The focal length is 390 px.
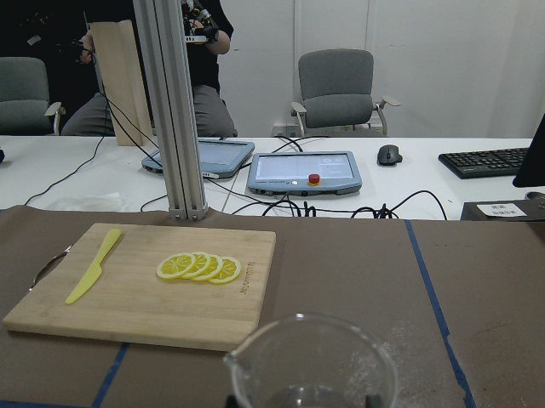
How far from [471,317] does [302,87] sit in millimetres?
1912

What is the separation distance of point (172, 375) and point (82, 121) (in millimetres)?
1339

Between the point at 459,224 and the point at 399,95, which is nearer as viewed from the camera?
the point at 459,224

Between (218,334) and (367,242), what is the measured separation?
304mm

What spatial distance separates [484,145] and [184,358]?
118.0cm

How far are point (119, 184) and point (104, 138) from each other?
420 millimetres

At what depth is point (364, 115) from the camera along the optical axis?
2.288m

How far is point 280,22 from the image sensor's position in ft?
7.582

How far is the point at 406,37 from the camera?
2307 mm

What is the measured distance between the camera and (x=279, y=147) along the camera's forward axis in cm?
127.7

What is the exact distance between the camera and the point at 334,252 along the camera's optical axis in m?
0.643

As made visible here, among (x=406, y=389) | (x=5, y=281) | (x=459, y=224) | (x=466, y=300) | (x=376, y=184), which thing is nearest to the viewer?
(x=406, y=389)

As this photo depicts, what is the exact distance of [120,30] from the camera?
118.7cm

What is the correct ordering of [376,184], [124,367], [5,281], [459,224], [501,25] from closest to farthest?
[124,367]
[5,281]
[459,224]
[376,184]
[501,25]

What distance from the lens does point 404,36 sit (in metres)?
2.305

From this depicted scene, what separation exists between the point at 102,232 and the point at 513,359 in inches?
24.73

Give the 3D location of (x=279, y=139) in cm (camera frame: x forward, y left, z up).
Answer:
(134.8, -2.1, 21.6)

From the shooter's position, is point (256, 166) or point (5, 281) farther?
point (256, 166)

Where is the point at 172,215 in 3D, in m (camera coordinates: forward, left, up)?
(0.723, 0.186, -0.024)

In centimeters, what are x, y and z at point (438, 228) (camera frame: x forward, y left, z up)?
(69.2, -28.9, -4.5)

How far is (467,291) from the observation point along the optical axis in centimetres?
55.7

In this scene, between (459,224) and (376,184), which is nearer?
(459,224)

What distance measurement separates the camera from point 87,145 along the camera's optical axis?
1381 mm
